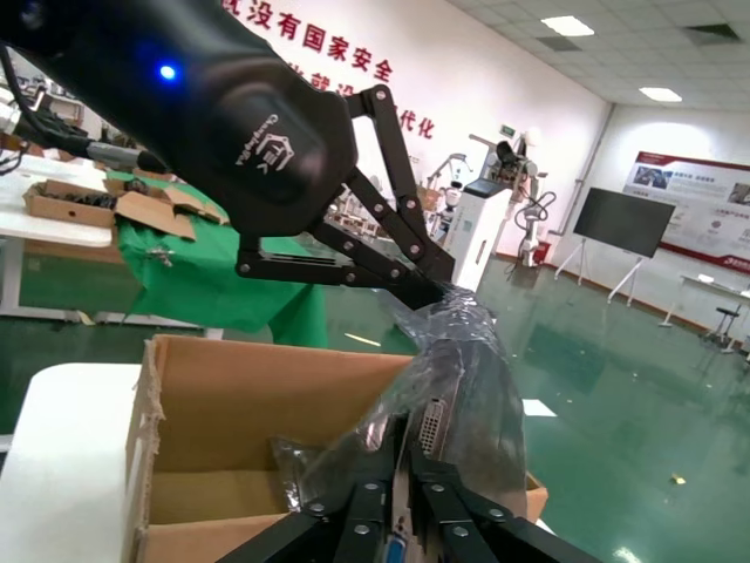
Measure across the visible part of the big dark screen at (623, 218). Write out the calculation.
Physical span ≈ 71.5 cm
Endpoints: (614, 247), (631, 196)
Apparent span = sqrt((631 - 614)^2 + (247 - 196)^2) = 54 px
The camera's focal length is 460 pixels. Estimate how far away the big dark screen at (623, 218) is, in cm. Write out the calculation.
Depth = focal length * physical span / apparent span = 460 * 71.5 / 54 = 609.1 cm
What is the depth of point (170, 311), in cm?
126.5
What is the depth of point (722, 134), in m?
5.80
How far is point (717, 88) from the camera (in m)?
5.58
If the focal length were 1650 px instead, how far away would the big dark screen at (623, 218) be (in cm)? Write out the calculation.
Depth = focal length * physical span / apparent span = 1650 * 71.5 / 54 = 2184.7 cm
